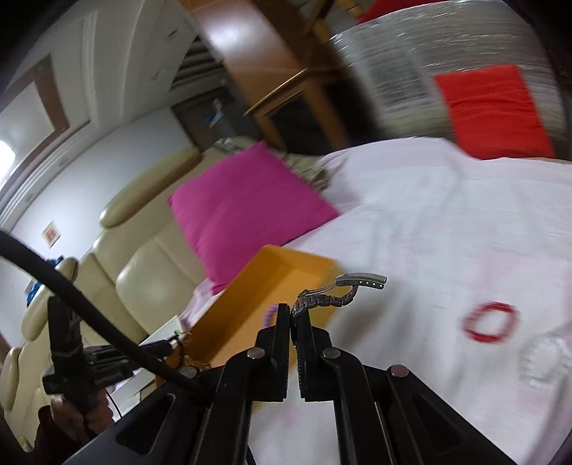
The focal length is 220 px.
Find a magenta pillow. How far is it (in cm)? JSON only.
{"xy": [249, 202], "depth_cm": 55.5}
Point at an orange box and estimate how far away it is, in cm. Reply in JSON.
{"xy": [279, 273], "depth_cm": 46.1}
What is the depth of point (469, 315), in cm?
18.4
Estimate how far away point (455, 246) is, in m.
0.27
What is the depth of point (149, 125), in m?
3.19
